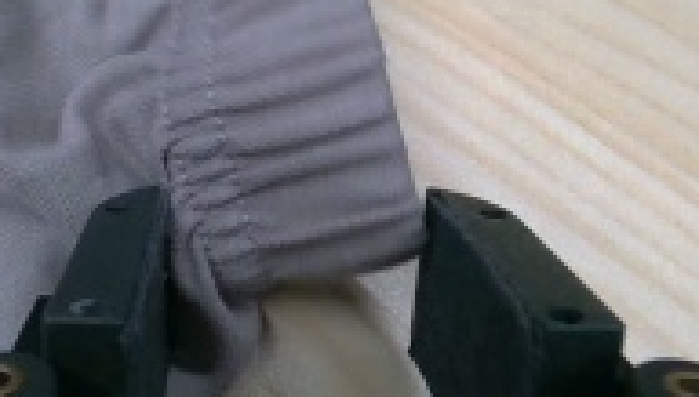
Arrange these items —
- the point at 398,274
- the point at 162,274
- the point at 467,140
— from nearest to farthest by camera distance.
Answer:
the point at 162,274 → the point at 398,274 → the point at 467,140

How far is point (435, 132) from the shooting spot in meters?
0.134

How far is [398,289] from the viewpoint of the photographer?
0.112m

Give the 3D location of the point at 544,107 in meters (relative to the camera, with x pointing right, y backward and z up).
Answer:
(0.032, -0.141, 0.015)

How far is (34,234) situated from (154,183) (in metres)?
0.016

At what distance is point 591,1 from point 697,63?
0.021 m

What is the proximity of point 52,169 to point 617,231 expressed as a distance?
0.089 m

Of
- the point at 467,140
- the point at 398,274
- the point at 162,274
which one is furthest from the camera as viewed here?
the point at 467,140

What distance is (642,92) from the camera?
0.147 metres

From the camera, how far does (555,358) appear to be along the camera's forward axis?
0.071 meters

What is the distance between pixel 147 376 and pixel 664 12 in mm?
124

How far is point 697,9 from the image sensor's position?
15.8 cm

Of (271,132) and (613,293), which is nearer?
(271,132)

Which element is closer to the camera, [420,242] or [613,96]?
[420,242]

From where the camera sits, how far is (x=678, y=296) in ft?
0.438

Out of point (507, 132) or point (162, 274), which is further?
point (507, 132)

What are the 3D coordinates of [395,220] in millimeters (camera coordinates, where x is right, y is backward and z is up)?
(5, -96, -3)

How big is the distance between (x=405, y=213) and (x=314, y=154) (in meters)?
0.013

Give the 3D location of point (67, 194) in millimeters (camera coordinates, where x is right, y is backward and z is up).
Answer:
(-34, -93, 0)

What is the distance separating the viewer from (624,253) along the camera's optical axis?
0.134 m

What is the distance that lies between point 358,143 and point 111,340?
43 mm

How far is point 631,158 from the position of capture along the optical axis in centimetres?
14.1

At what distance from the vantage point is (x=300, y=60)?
0.100m
